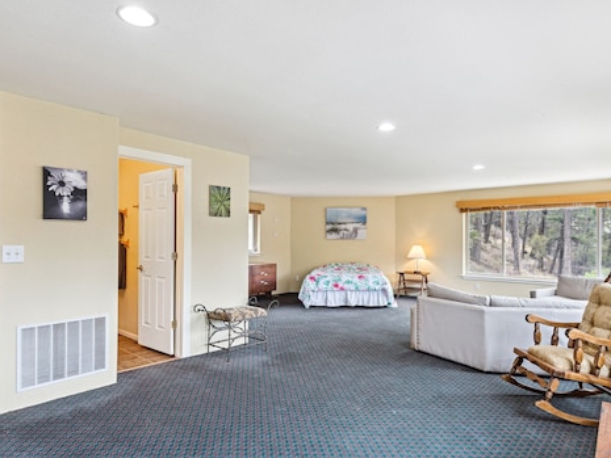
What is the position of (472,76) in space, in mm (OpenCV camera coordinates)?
(1032, -941, 2643)

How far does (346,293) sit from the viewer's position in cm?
772

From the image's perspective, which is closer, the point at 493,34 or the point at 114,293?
the point at 493,34

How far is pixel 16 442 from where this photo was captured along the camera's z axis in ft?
8.53

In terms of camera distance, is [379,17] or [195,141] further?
[195,141]

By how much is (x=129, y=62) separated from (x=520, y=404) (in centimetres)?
360

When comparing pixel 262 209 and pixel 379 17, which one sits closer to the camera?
pixel 379 17

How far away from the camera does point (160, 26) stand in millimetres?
2052

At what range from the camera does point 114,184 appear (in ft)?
11.9

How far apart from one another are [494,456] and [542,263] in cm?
607

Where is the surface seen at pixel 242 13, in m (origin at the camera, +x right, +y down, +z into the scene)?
(-0.28, -0.97, 1.93)

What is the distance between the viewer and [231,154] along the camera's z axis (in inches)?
193

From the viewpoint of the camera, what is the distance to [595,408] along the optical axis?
10.3 ft

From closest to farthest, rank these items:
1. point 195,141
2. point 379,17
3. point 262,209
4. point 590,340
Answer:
point 379,17 < point 590,340 < point 195,141 < point 262,209

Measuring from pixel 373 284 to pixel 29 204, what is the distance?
5.73m

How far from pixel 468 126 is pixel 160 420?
3.40 m

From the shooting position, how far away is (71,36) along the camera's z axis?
215 centimetres

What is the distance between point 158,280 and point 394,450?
313 centimetres

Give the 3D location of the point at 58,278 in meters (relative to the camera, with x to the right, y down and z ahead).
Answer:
(-1.90, 0.39, 3.28)

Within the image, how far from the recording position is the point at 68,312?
11.0 ft

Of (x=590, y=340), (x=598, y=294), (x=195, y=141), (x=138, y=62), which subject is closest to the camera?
(x=138, y=62)

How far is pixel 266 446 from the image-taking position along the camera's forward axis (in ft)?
8.38

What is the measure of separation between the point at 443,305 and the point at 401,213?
523cm
